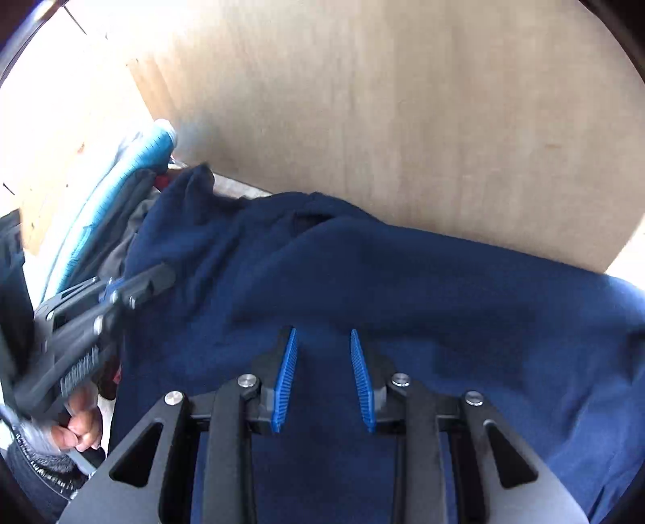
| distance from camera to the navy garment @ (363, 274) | 124 millimetres |
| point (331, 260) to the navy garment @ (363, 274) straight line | 18 millimetres |
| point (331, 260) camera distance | 127 millimetres |
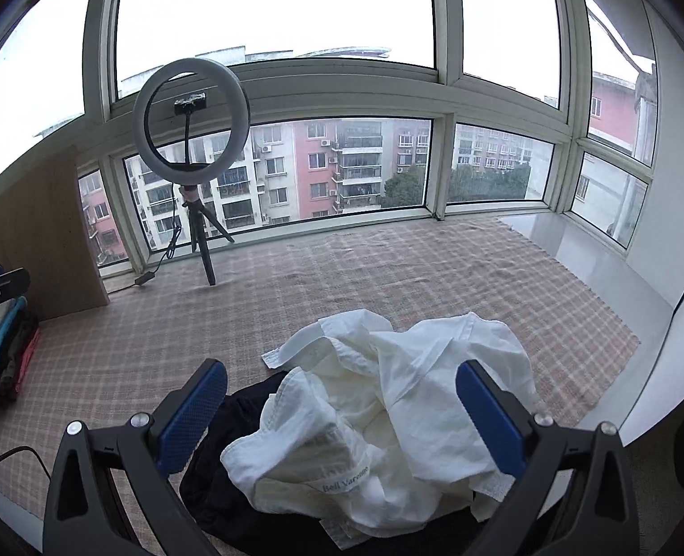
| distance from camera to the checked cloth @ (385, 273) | 579 millimetres |
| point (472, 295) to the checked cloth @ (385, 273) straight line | 190 millimetres |
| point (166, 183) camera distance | 539 millimetres |
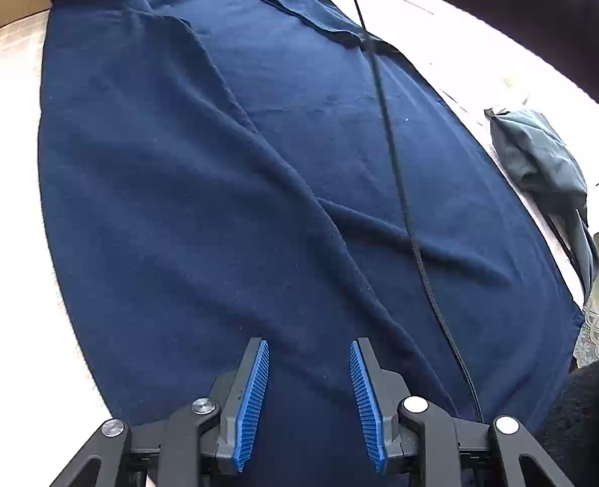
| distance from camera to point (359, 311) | 145 millimetres |
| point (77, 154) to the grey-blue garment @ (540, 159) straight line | 427 millimetres |
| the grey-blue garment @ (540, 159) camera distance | 271 millimetres |
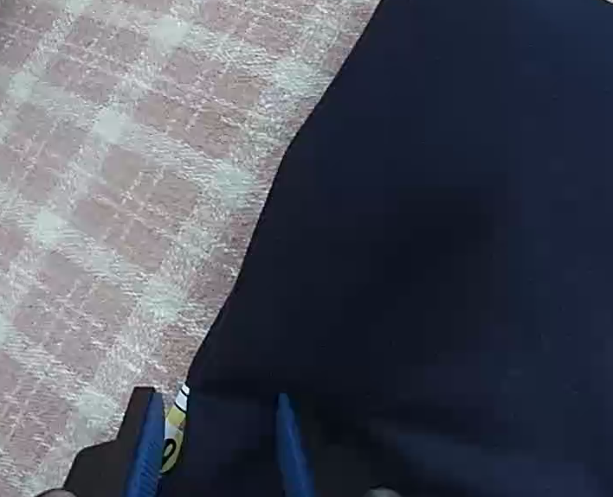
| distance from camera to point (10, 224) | 162 millimetres |
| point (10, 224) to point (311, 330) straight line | 109 millimetres |
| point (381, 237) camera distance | 135 millimetres |
